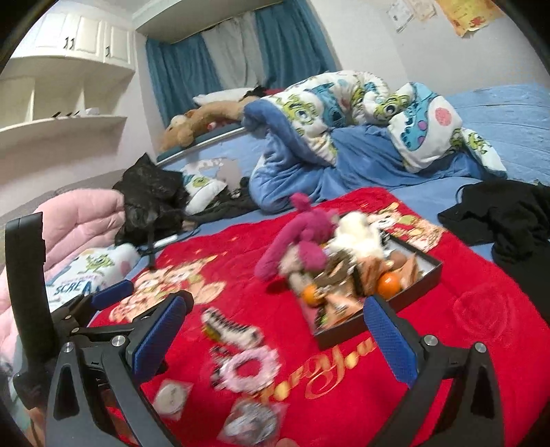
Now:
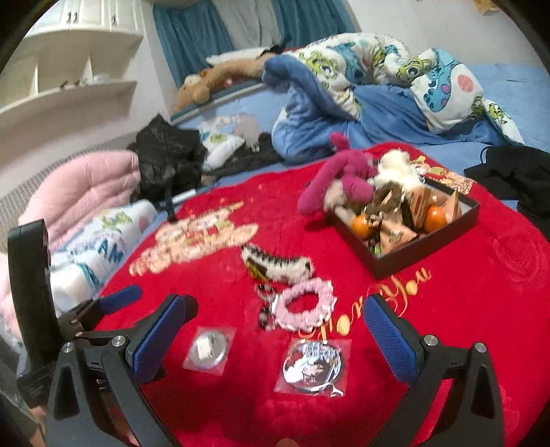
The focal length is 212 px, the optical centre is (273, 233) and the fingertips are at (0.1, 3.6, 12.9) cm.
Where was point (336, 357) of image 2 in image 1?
[271, 418]
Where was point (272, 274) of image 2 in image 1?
[225, 339]
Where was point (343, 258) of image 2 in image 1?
[293, 326]
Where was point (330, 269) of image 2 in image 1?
[278, 337]
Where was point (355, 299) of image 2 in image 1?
[296, 368]
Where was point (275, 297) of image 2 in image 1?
[226, 361]
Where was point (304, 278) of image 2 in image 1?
[250, 347]
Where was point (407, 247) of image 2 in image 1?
[349, 322]
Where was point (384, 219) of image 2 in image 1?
[331, 292]
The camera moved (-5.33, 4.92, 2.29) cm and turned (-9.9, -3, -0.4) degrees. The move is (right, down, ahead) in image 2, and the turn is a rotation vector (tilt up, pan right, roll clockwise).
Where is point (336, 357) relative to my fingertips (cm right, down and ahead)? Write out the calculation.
Same point in image 1: (271, 418)
Lens distortion: too large to triangulate
Depth by eye ≈ 16.6 cm
Right of the camera ≈ 5.8 cm
Down from the camera ≈ 11.5 cm
Offset = (right, down, depth) − fingertips = (5.8, 11.5, 16.6) − (0.1, 3.6, 12.9) = (5.7, 7.9, 3.7) cm
Between the fingers? no
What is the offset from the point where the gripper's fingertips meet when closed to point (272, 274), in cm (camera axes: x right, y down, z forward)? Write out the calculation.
Same point in image 1: (225, 339)
Lens distortion: too large to triangulate
Depth by eye ≈ 28.3 cm
Right of the camera = (x − centre x) × depth ÷ focal length = (272 − 273) × 28.3 ÷ 212 = -0.1 cm
Down from the camera = (y − centre y) × depth ÷ focal length = (274 − 233) × 28.3 ÷ 212 = 5.5 cm
Offset = (right, down, depth) − fingertips = (-0.1, 5.5, 28.3) − (0.1, 3.6, 12.9) = (-0.2, 1.9, 15.4) cm
Between the fingers? no
